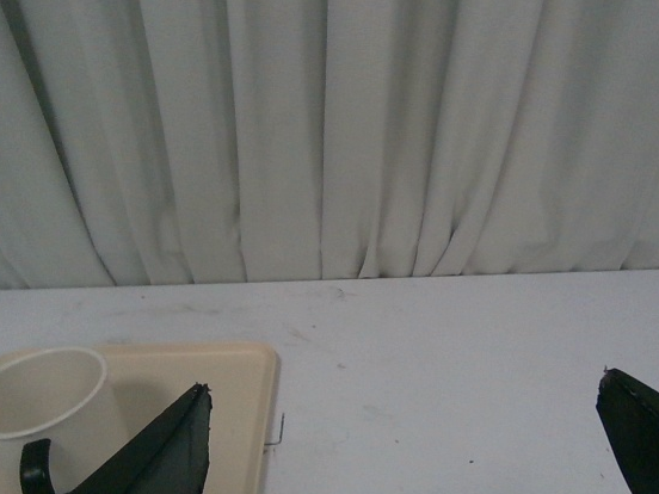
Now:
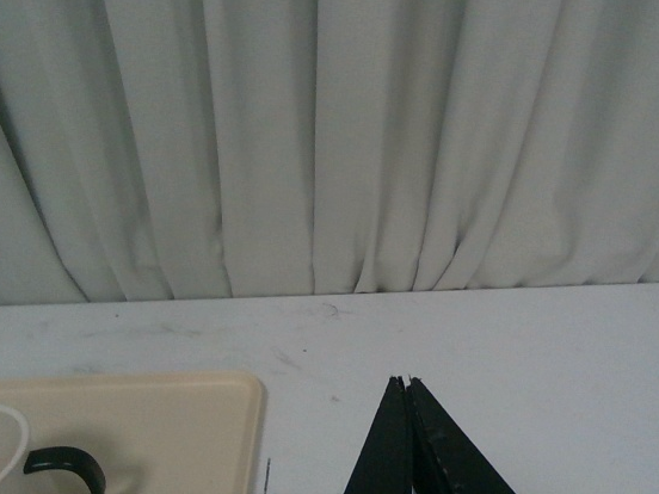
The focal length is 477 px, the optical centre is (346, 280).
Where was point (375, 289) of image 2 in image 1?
[378, 274]
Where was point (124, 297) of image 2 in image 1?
[149, 281]
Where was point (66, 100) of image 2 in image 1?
[107, 102]
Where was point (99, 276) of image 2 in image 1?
[128, 261]
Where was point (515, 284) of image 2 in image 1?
[506, 270]
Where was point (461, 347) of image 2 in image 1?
[455, 324]
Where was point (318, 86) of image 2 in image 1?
[327, 89]
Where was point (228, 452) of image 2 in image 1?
[247, 408]
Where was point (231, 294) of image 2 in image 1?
[246, 278]
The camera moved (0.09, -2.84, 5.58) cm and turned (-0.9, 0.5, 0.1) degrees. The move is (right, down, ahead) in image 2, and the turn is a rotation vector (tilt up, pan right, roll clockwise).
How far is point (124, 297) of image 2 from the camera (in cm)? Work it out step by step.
Same point in image 1: (149, 281)
Lens distortion: small
Without the rotation = (149, 281) rotated by (0.9, -0.5, -0.1) degrees = (144, 274)
Parallax in y = 274 - 297 = -23 px
Pixels from centre = 274 - 280 = -6 px
Depth = (focal length · move down - pixels from centre · move ahead) / parallax = (477 · (-2.84) - (-6) · 5.58) / (-23) = (-1354.68 - (-33.48)) / (-23) = -1321.2 / (-23) = 57.4 cm
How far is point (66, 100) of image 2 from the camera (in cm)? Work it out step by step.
Same point in image 1: (107, 102)
Lens distortion: small
Without the rotation = (107, 102) rotated by (0.9, -0.5, -0.1) degrees = (100, 93)
Parallax in x = 100 - 66 = 34 px
Pixels from centre = 100 - 346 = -246 px
Depth = (focal length · move right - pixels from centre · move ahead) / parallax = (477 · 0.09 - (-246) · 5.58) / 34 = (42.93 - (-1372.68)) / 34 = 1415.61 / 34 = 41.6 cm
